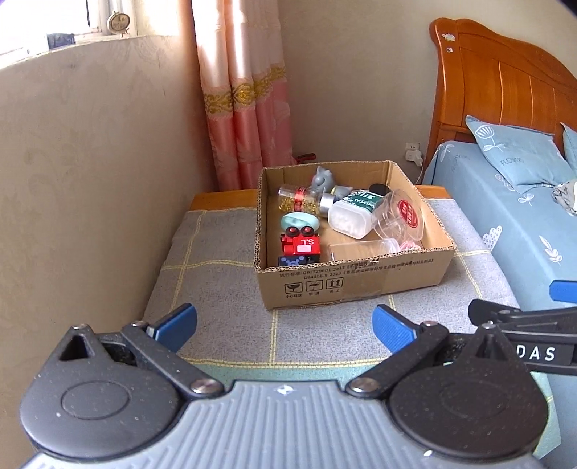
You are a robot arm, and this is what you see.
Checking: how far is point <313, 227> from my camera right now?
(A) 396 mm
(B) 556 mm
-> A
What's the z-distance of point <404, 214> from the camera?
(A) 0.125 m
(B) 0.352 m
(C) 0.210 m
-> B
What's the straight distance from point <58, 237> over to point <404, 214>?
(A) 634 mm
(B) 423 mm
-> B
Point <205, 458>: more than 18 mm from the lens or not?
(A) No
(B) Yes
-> B
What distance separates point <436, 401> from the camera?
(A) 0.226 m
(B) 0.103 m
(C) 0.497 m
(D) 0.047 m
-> D
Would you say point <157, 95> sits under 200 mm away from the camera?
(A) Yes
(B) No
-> B
